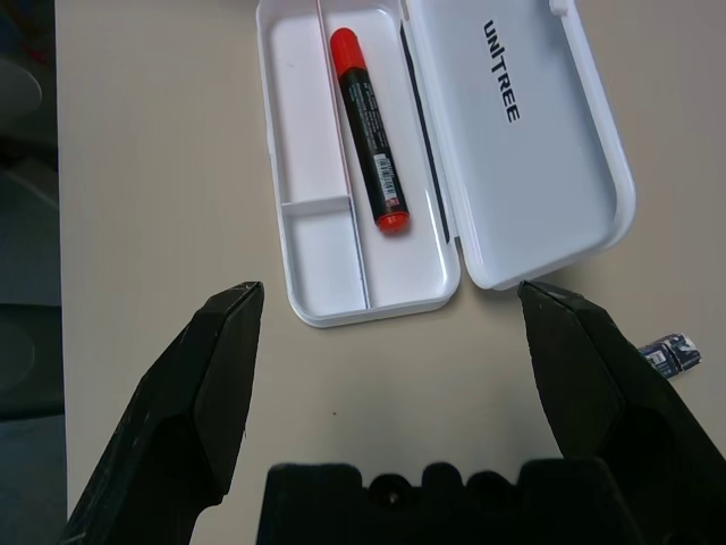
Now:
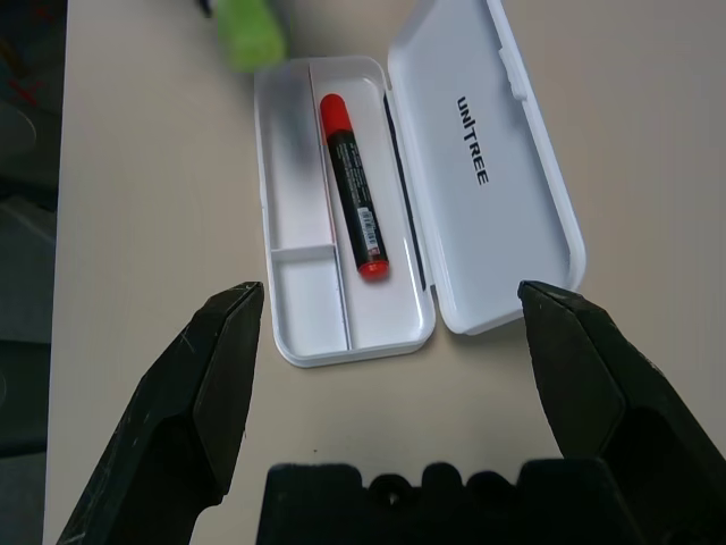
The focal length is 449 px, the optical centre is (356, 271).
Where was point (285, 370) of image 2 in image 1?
[301, 330]
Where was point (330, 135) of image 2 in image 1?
[342, 75]
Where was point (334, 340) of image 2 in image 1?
[351, 298]
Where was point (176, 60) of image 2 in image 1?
out of view
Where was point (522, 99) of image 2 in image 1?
[561, 14]
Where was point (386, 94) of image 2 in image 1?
[403, 25]
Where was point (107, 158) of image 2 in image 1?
[105, 110]
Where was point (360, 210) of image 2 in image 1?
[376, 157]
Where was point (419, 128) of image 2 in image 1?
[440, 62]
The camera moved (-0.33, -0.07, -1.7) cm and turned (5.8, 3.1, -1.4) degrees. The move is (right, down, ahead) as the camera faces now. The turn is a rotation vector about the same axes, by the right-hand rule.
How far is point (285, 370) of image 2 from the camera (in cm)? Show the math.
In image 1: (301, 330)
Lens distortion: small
Without the rotation = (301, 330) rotated by (-5.8, -3.1, 1.4) degrees = (273, 376)
Disparity in x = 273 − 285 = -12 px
Pixels from centre = 273 − 356 = -83 px
Depth = (focal length × move right − pixels from centre × move ahead) / disparity = (449 × (-0.33) − (-83) × (-1.7)) / (-12) = (-148.17 − 141.1) / (-12) = -289.27 / (-12) = 24.1 cm
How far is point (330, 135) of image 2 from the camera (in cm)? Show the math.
In image 1: (342, 75)
Lens distortion: small
Without the rotation = (342, 75) rotated by (-5.8, -3.1, 1.4) degrees = (323, 126)
Disparity in y = 126 − 135 = -9 px, too small to triangulate
Depth ≈ 27.0 cm
